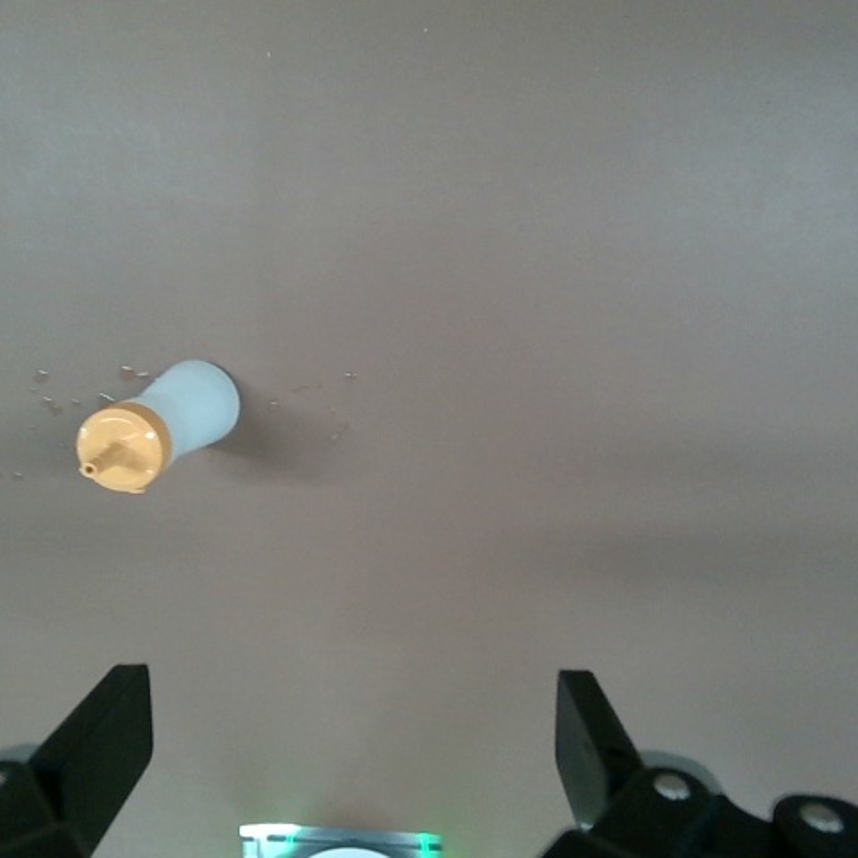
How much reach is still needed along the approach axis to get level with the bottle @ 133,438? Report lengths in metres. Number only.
0.264
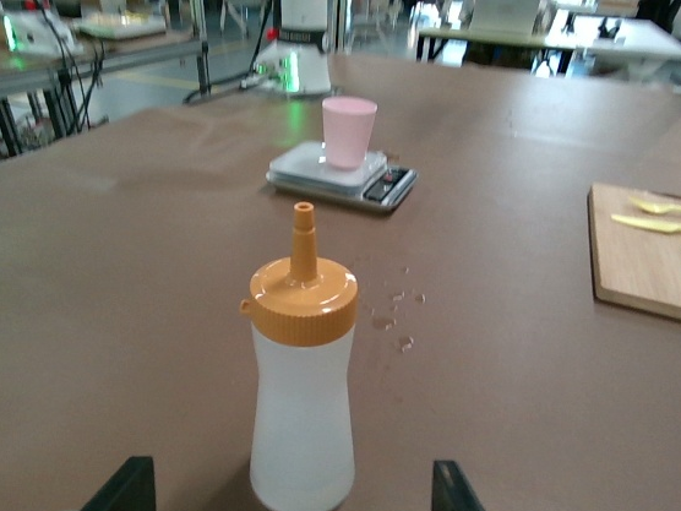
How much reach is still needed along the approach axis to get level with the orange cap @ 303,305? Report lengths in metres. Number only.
0.061
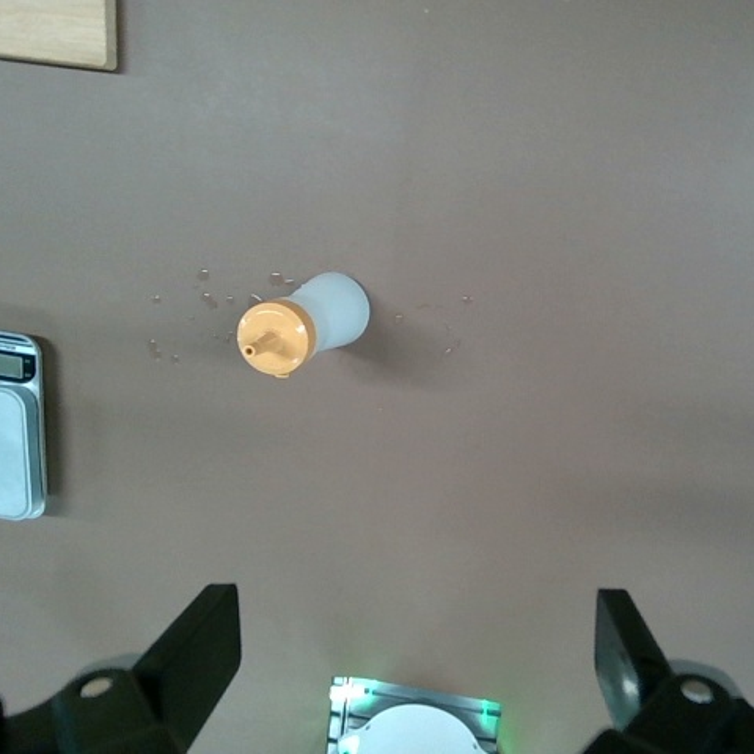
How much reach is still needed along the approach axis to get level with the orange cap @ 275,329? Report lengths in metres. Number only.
0.281
